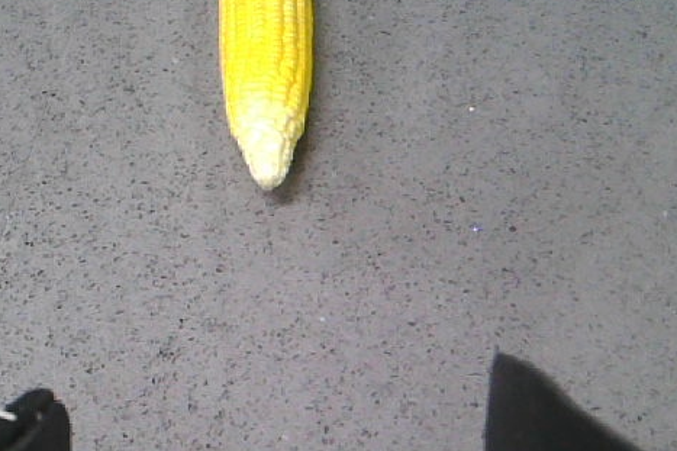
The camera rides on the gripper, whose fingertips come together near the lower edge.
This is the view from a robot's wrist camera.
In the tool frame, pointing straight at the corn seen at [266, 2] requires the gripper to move up.
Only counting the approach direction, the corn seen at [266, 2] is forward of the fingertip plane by 28.4 cm.
